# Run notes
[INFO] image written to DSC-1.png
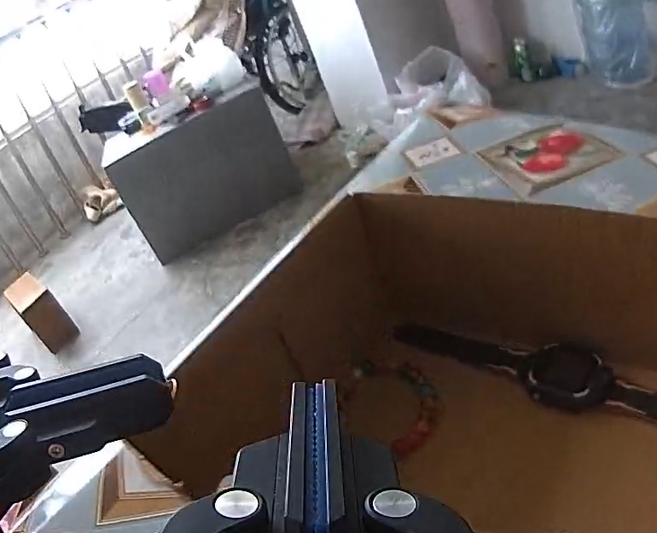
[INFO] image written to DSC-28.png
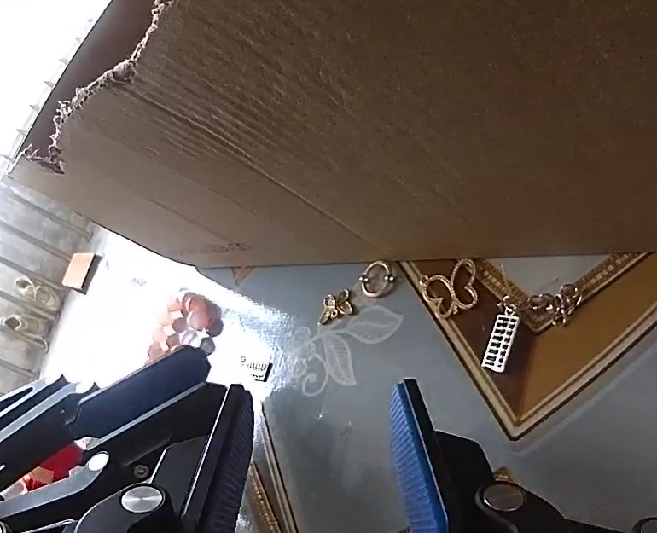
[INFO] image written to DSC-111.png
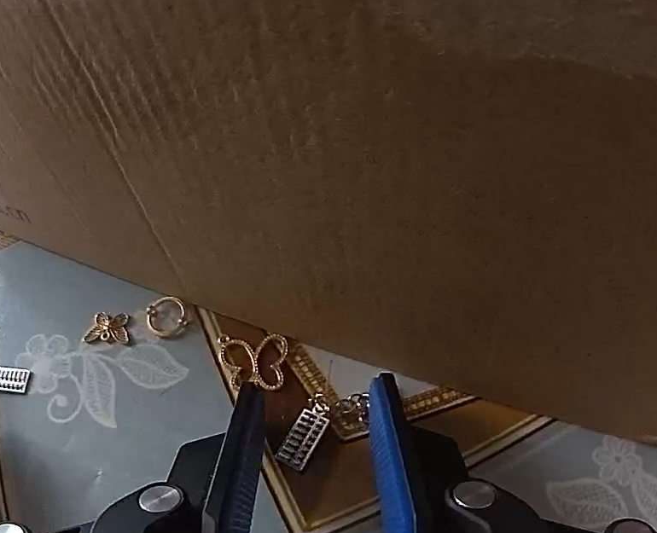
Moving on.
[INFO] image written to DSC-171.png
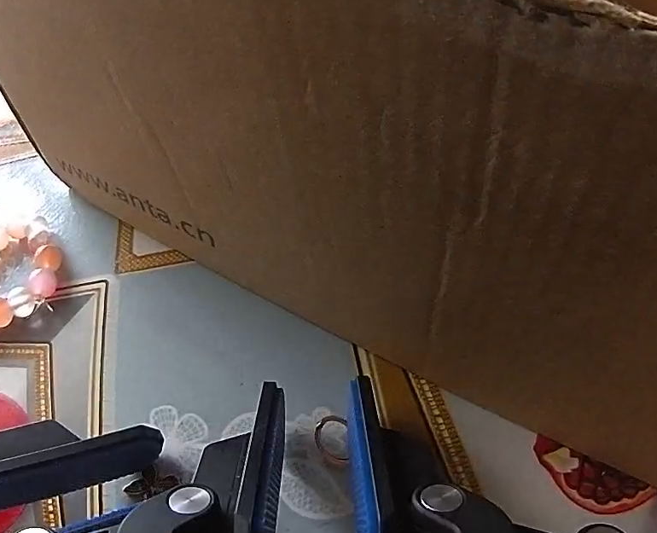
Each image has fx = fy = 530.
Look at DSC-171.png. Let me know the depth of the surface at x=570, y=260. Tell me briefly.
The depth is 0.2 ft.
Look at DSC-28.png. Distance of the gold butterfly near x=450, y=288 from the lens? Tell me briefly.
The depth is 0.5 ft.
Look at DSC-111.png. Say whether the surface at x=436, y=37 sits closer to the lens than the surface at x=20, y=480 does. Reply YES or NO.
YES
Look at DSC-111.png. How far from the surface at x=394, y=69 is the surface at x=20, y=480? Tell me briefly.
About 0.5 ft, straight-line.
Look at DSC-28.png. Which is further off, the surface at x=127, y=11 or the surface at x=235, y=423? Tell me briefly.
Farther: the surface at x=127, y=11
